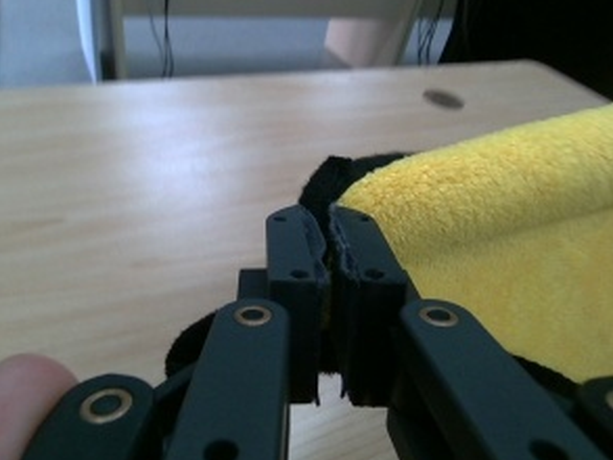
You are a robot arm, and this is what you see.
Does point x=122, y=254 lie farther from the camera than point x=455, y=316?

Yes.

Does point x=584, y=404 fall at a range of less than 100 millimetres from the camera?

Yes.

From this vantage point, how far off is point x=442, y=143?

457 millimetres.

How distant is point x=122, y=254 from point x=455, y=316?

244 millimetres.

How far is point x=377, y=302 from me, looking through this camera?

81 millimetres.

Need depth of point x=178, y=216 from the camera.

311 millimetres.

